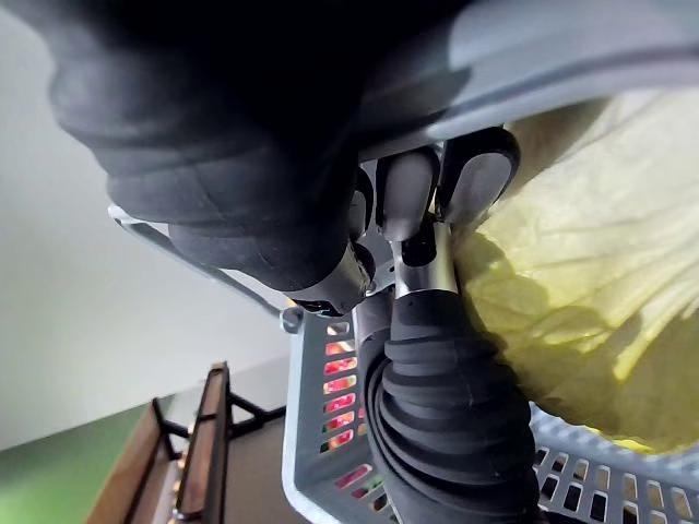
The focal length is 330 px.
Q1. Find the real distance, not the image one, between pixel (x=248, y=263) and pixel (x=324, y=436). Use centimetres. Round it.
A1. I'd say 25 cm.

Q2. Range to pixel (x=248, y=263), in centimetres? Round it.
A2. It's roughly 8 cm from the lens.

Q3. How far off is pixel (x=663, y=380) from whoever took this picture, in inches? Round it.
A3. Approximately 5 in.

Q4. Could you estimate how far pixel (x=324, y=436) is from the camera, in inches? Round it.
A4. It's about 11 in away.

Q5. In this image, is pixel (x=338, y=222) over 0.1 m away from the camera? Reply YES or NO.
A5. NO

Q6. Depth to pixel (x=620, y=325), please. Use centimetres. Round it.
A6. Its depth is about 14 cm.

